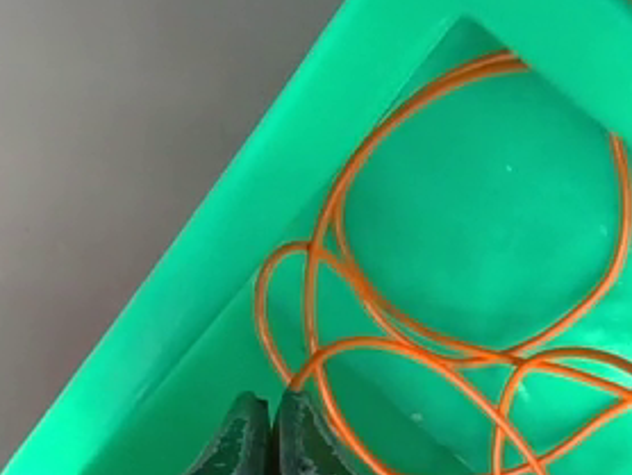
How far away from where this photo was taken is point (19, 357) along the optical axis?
0.248 metres

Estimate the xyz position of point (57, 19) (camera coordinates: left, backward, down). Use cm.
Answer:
(5.7, -19.7, -4.8)

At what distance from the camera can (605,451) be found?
0.191 m

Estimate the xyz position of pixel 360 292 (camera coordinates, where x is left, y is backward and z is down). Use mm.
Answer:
(-9, -191, 12)

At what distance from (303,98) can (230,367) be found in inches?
3.39

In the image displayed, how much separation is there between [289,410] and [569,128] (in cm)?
7.6

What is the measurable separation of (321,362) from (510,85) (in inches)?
2.81

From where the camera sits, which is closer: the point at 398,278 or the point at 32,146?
the point at 398,278

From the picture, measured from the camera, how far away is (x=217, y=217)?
11.4cm

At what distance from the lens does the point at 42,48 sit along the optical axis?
0.664ft

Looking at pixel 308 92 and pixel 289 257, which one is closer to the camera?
pixel 308 92

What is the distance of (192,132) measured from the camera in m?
0.198

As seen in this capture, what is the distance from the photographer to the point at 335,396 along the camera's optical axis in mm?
198

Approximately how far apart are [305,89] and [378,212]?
0.084 metres

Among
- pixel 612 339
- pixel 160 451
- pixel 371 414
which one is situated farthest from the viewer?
pixel 371 414

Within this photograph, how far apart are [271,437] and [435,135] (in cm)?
7.6

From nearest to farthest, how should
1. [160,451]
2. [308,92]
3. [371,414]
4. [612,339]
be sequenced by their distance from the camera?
[308,92] < [160,451] < [612,339] < [371,414]

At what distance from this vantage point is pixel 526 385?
0.626 ft

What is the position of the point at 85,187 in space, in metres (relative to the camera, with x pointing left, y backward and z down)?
(0.056, -0.215, -0.012)

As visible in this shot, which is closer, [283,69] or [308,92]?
[308,92]

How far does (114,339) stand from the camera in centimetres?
12.8

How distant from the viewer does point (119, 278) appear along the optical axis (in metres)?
0.223

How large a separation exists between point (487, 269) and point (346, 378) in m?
0.042
